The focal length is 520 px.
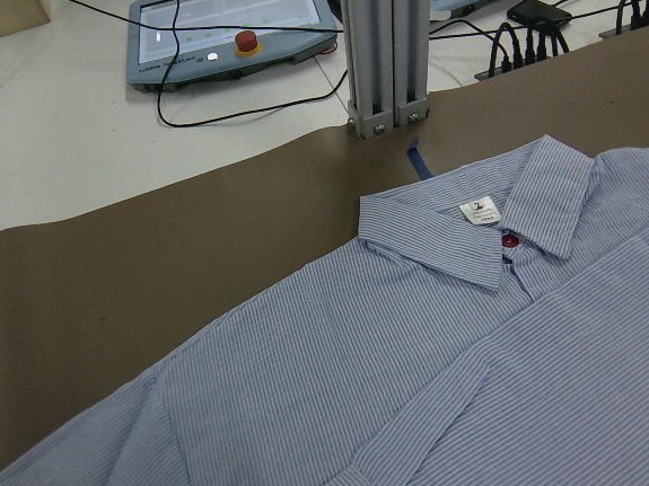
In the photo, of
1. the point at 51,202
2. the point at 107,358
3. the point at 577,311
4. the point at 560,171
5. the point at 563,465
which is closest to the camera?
the point at 563,465

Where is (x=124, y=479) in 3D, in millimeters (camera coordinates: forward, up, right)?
(317, -145, -122)

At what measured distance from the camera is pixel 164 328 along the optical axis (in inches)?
14.94

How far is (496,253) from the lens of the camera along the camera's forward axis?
376 mm

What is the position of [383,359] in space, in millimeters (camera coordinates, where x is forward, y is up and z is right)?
(343, -77, 39)

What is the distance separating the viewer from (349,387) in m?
0.333

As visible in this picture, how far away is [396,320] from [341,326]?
0.038 metres

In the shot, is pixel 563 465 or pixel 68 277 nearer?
pixel 563 465

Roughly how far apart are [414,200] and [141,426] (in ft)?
0.847

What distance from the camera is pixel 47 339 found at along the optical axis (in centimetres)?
38.5

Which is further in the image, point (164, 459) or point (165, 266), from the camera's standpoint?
point (165, 266)

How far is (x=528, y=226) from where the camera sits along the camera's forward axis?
1.272 ft

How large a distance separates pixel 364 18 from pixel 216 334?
0.252 meters

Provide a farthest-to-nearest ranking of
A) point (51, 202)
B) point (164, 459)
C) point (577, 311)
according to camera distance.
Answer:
1. point (51, 202)
2. point (577, 311)
3. point (164, 459)

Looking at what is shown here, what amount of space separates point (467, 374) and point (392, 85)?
0.790ft

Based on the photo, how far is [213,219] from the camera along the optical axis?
0.437 metres

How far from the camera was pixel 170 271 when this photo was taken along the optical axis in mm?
410

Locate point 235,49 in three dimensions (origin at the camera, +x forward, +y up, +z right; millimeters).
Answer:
(720, 267, -122)

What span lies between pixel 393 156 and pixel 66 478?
340 mm

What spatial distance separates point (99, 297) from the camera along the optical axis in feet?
1.322

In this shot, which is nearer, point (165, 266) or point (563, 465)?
point (563, 465)

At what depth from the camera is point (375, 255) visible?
392mm

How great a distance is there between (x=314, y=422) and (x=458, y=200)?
0.206m
